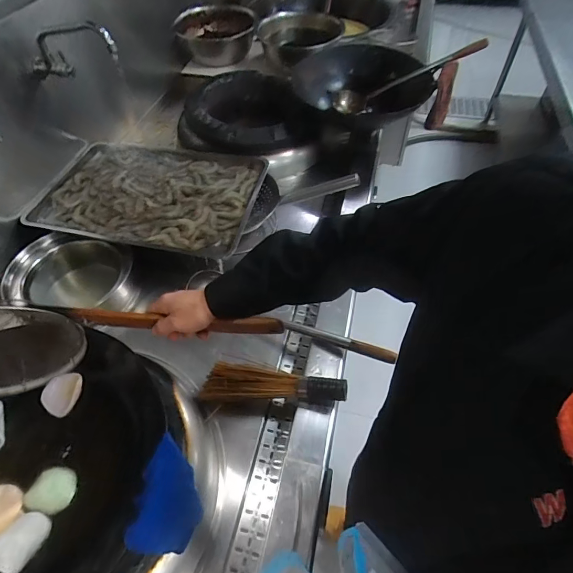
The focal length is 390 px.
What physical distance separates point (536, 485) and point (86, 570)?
24.08 inches

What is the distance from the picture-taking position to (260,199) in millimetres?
1117

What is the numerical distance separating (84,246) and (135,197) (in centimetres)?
18.7

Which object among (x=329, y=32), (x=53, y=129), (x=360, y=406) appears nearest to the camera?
(x=53, y=129)

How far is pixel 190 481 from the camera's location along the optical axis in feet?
1.971

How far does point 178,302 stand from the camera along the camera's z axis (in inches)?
21.58

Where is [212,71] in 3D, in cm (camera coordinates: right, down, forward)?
(-32.9, -95.3, 174.5)

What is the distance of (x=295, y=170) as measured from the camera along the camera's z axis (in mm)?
1299

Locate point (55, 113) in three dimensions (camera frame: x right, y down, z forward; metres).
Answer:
(-0.677, -0.508, 1.152)

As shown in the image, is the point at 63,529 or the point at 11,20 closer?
the point at 63,529

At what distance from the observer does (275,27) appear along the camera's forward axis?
1605mm

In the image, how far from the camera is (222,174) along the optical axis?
1.124 metres

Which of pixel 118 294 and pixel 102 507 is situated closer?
pixel 102 507

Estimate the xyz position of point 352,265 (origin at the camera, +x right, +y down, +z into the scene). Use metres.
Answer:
(0.086, -0.027, 0.509)

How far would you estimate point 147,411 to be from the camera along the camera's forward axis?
69.6 cm

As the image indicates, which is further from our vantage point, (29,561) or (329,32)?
(329,32)

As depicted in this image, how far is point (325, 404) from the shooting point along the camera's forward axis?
2.538ft

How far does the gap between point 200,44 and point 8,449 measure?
1598 millimetres

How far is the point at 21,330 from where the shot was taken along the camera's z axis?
69.0 cm

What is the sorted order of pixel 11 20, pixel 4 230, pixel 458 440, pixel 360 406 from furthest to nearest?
pixel 360 406 → pixel 4 230 → pixel 11 20 → pixel 458 440

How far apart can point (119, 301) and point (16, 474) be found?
46.6 cm

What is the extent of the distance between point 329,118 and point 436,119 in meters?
0.339

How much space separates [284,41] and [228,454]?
169.7cm
